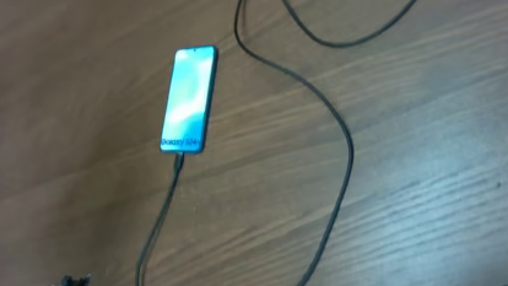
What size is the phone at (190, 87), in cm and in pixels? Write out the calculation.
Actual span ≈ 15.8 cm
Opposite edges: (180, 153), (197, 47)
Apparent span = √((197 - 180)² + (153 - 47)²) = 107 px
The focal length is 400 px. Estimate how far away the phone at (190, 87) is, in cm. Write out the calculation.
Depth = focal length × actual span / apparent span = 400 × 15.8 / 107 = 59.1 cm
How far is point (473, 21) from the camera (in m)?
0.441
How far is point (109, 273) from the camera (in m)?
0.577
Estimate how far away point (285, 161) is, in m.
0.499
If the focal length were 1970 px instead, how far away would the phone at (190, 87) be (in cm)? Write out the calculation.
Depth = focal length × actual span / apparent span = 1970 × 15.8 / 107 = 290.9 cm
